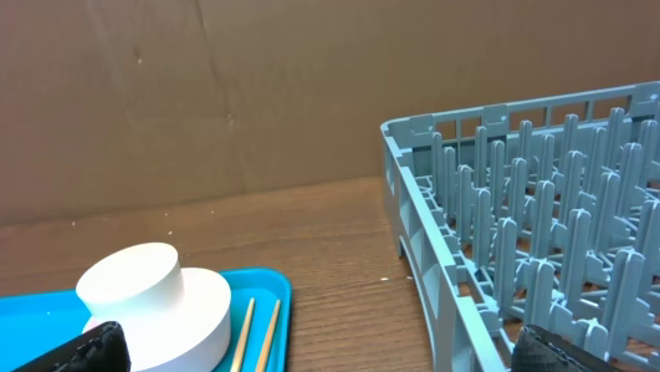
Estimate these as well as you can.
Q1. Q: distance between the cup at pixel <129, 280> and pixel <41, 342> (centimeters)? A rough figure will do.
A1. The distance is about 18 cm.

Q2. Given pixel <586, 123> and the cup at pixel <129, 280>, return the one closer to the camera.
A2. The cup at pixel <129, 280>, it seems.

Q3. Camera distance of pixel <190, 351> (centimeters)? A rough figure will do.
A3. Around 28 cm.

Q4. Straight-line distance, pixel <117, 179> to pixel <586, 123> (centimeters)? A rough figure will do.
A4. They're about 67 cm apart.

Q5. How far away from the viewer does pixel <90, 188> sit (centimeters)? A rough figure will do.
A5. About 64 cm from the camera.

